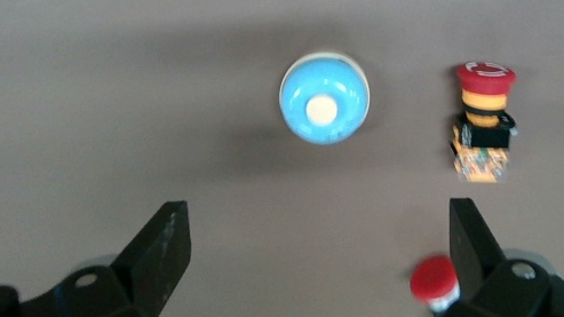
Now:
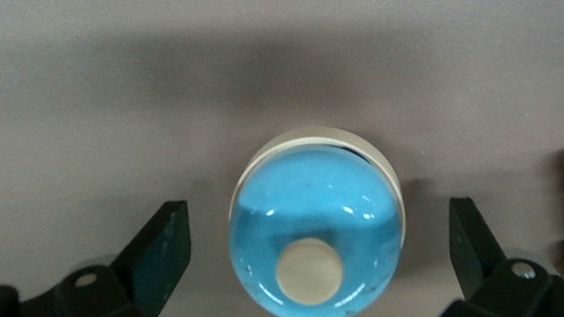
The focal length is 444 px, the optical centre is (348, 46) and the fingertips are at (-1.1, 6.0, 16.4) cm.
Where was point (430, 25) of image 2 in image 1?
out of view
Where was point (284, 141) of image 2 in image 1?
[309, 55]
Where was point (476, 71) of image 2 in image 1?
[409, 23]
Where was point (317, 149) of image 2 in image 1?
[326, 59]
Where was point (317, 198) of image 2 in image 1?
[326, 80]
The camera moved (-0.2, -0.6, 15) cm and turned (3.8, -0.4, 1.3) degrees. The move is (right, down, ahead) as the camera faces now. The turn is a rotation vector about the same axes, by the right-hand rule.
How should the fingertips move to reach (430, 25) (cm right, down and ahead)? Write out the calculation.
In image 1: out of view, so can't triangulate
Estimated depth ≈ 16.1 cm
Right of the camera = (x − centre x) × depth / focal length = (430 − 348) × 16.1 / 444 = 3.0 cm
Down from the camera = (y − centre y) × depth / focal length = (25 − 46) × 16.1 / 444 = -0.8 cm
Offset = (right, down, depth) − fingertips = (3.0, -0.8, 16.1) − (-1.1, 6.0, 16.4) = (4.1, -6.8, -0.3) cm
Between the fingers? no
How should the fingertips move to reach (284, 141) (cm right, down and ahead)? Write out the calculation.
In image 1: (309, 55)
Lens distortion: small
Without the rotation = (309, 55) rotated by (-3.8, 0.4, -1.3) degrees = (313, 85)
Parallax in y = 85 − 141 = -56 px
Pixels from centre = 85 − 46 = 39 px
Depth = (focal length × move down − pixels from centre × move ahead) / parallax = (444 × (-0.6) − 39 × 15) / (-56) = (-266.4 − 585) / (-56) = -851.4 / (-56) = 15.2 cm
Right of the camera = (x − centre x) × depth / focal length = (284 − 348) × 15.2 / 444 = -2.2 cm
Down from the camera = (y − centre y) × depth / focal length = (141 − 46) × 15.2 / 444 = 3.3 cm
Offset = (right, down, depth) − fingertips = (-2.2, 3.3, 15.2) − (-1.1, 6.0, 16.4) = (-1.1, -2.7, -1.2) cm
Between the fingers? no
